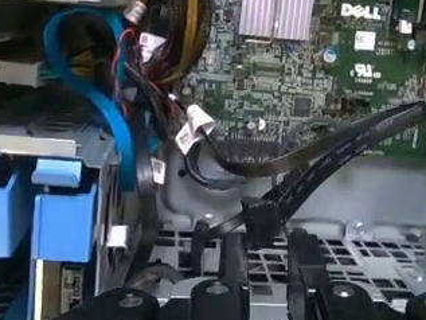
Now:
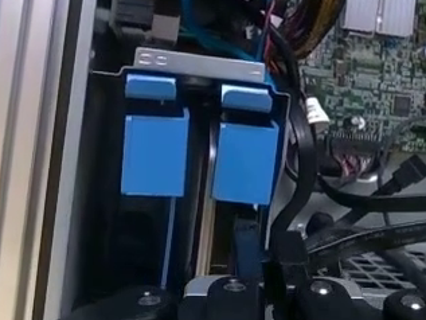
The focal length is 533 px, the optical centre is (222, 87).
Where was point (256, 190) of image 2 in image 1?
[74, 250]
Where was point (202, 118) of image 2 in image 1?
[29, 184]
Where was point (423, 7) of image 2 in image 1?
[327, 8]
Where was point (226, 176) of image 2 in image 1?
[46, 240]
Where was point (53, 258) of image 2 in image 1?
out of view
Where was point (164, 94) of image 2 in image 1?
out of view
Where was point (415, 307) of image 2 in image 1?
on the gripper
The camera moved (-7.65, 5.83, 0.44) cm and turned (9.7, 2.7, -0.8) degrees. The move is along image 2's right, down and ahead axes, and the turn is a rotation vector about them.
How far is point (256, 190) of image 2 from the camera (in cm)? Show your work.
Match in image 1: (74, 250)
Lens distortion: small
Without the rotation = (74, 250) rotated by (-9.7, -2.7, 0.8) degrees = (32, 356)
Disparity in x = 32 - 256 = -224 px
Pixels from centre = 32 - 222 = -190 px
Depth = (focal length * move right - pixels from centre * move ahead) / disparity = (533 * (-7.65) - (-190) * 0.44) / (-224) = (-4077.45 - (-83.6)) / (-224) = -3993.85 / (-224) = 17.8 cm
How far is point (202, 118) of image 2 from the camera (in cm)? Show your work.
Match in image 1: (29, 184)
Lens distortion: small
Without the rotation = (29, 184) rotated by (-9.7, -2.7, 0.8) degrees = (-12, 281)
Disparity in x = -12 - 202 = -214 px
Pixels from centre = -12 - 222 = -234 px
Depth = (focal length * move right - pixels from centre * move ahead) / disparity = (533 * (-7.65) - (-234) * 0.44) / (-214) = (-4077.45 - (-102.96)) / (-214) = -3974.49 / (-214) = 18.6 cm
